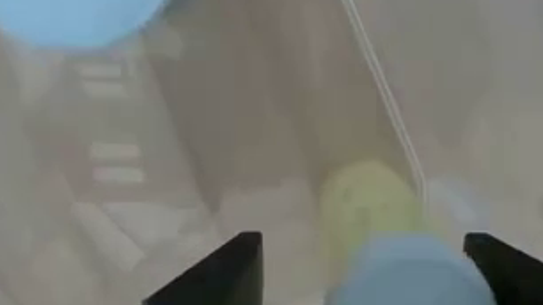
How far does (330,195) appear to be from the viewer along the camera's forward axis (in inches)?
5.84

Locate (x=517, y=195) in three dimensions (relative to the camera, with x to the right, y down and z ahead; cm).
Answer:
(6.8, 1.2, 15.3)

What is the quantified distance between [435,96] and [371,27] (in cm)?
2.4

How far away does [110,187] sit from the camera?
148 mm

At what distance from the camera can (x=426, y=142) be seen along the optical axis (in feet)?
0.49

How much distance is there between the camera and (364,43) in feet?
0.46

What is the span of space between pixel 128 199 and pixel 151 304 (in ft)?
0.25

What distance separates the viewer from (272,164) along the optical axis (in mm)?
149

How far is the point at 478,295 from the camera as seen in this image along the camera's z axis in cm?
7.8

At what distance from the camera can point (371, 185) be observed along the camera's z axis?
145 millimetres

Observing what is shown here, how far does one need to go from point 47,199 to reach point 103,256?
2.0 centimetres

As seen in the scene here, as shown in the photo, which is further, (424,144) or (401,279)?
(424,144)

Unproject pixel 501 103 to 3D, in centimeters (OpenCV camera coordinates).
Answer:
(6.0, -1.3, 14.7)

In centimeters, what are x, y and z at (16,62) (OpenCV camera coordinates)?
(-5.9, -2.1, 14.0)

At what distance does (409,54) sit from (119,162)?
7.7 cm

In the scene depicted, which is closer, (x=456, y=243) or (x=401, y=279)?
(x=401, y=279)

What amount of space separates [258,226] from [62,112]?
56 millimetres

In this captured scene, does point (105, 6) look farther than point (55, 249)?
No

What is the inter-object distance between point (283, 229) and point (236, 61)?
4.6 centimetres

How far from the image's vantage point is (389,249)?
0.264 feet

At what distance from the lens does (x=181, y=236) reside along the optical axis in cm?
15.3
